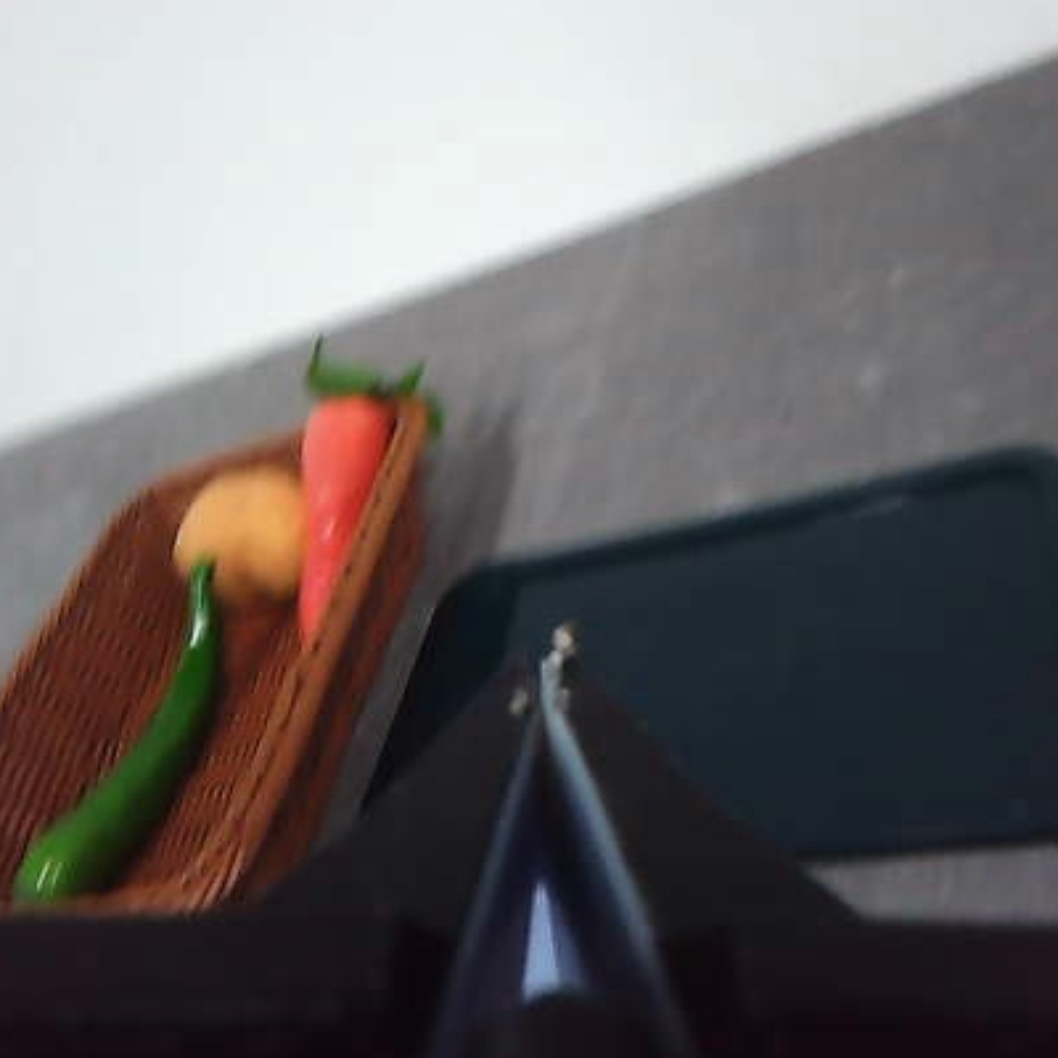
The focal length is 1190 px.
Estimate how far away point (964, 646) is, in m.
0.379
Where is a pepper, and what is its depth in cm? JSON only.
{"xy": [101, 831], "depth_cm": 47.4}
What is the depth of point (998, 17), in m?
0.668
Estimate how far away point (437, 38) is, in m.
0.735
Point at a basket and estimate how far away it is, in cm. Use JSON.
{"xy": [88, 678], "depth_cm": 56.6}
